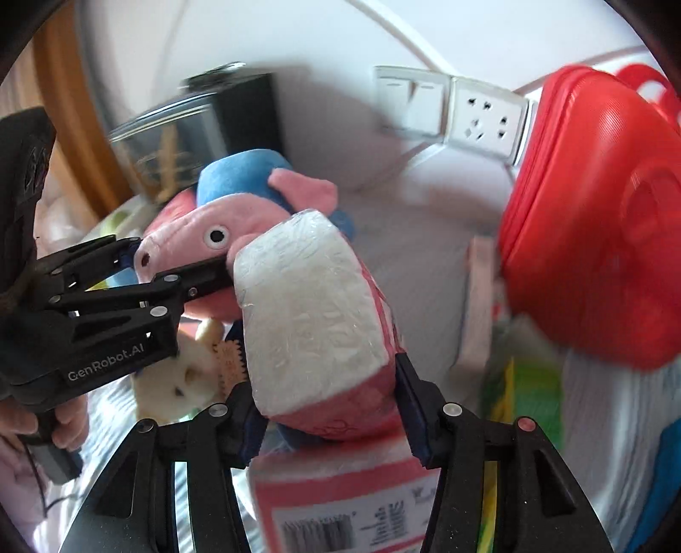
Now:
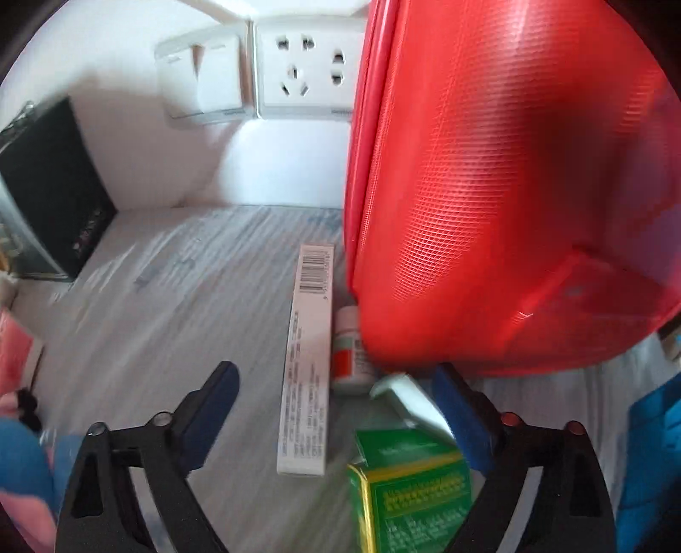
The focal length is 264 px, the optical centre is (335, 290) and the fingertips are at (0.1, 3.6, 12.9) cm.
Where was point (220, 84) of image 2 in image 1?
[426, 114]
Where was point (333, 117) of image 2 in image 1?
[492, 159]
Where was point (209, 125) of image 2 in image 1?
[405, 139]
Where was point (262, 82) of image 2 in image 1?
[455, 123]
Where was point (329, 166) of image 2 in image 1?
[481, 192]
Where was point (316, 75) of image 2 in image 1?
[488, 129]
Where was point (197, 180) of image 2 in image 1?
[379, 176]
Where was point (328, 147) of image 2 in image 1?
[484, 180]
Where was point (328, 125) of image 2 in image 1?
[488, 163]
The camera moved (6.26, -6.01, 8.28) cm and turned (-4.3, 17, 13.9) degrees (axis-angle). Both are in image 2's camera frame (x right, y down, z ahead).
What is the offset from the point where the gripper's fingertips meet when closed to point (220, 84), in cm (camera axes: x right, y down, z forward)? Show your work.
In image 1: (426, 114)
Lens distortion: too large to triangulate
Estimated depth ~ 13.6 cm
Right of the camera ~ -8.6 cm
Down from the camera ~ -15.3 cm
From the fingertips = (right, down, depth) - fingertips = (-8.6, -15.3, 13.6) - (0.1, 3.6, 12.9) = (-8.7, -18.9, 0.7) cm
Between the fingers? no
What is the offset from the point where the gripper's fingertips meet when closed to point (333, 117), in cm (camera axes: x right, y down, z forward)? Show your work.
In image 1: (492, 159)
Lens distortion: too large to triangulate
Estimated depth ~ 16.9 cm
Right of the camera ~ -0.2 cm
Down from the camera ~ -13.1 cm
From the fingertips = (right, down, depth) - fingertips = (-0.2, -13.1, 16.9) - (0.1, 3.6, 12.9) = (-0.3, -16.7, 4.0) cm
Between the fingers? no
